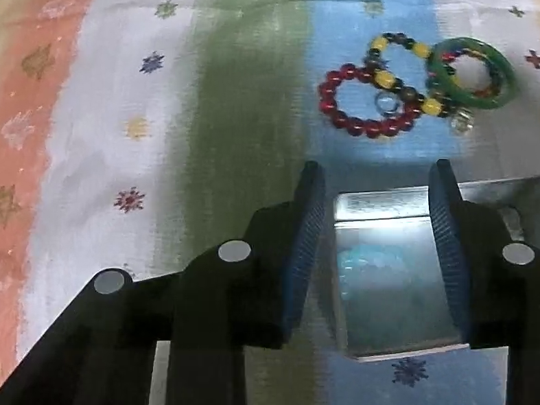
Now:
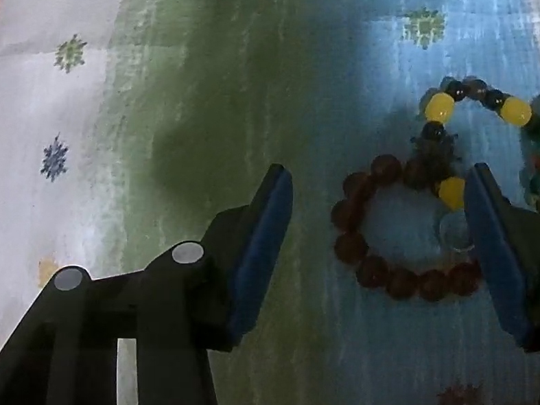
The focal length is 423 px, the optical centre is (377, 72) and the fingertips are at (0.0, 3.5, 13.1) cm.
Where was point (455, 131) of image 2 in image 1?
[388, 58]
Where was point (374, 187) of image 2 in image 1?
[342, 79]
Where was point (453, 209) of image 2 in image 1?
[385, 88]
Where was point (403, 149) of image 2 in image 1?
[358, 62]
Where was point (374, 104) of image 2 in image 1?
[343, 42]
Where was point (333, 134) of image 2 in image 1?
[321, 54]
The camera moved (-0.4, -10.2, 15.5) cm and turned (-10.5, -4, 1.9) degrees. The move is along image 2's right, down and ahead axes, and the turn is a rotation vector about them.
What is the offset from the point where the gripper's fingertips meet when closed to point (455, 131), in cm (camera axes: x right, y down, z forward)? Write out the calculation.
In image 1: (388, 58)
Lens distortion: small
With the camera's turn undone = (388, 58) rotated by (10.5, 4, -1.9) degrees = (417, -22)
Shift in y = -22 - 131 = -153 px
Pixels from centre = -22 - 72 = -94 px
Depth = (focal length * move down - pixels from centre * move ahead) / shift = (423 * (-10.2) - (-94) * 15.5) / (-153) = (-4314.6 - (-1457)) / (-153) = -2857.6 / (-153) = 18.7 cm
Right of the camera = (x - centre x) * depth / focal length = (455 - 377) * 18.7 / 423 = 3.4 cm
Down from the camera = (y - centre y) * depth / focal length = (131 - 72) * 18.7 / 423 = 2.6 cm
From the fingertips = (right, down, depth) - fingertips = (3.4, 2.6, 18.7) - (0.0, 3.5, 13.1) = (3.4, -0.9, 5.6) cm
Is that point where the fingertips would close? no
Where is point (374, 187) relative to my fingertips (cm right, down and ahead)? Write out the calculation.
In image 1: (342, 79)
Lens distortion: small
With the camera's turn undone = (342, 79) rotated by (10.5, 4, -1.9) degrees = (370, 2)
Shift in y = 2 - 187 = -185 px
Pixels from centre = 2 - 72 = -70 px
Depth = (focal length * move down - pixels from centre * move ahead) / shift = (423 * (-10.2) - (-70) * 15.5) / (-185) = (-4314.6 - (-1085)) / (-185) = -3229.6 / (-185) = 17.5 cm
Right of the camera = (x - centre x) * depth / focal length = (374 - 377) * 17.5 / 423 = -0.1 cm
Down from the camera = (y - centre y) * depth / focal length = (187 - 72) * 17.5 / 423 = 4.8 cm
From the fingertips = (right, down, depth) - fingertips = (-0.1, 4.8, 17.5) - (0.0, 3.5, 13.1) = (-0.1, 1.3, 4.4) cm
Is that point where the fingertips would close? no
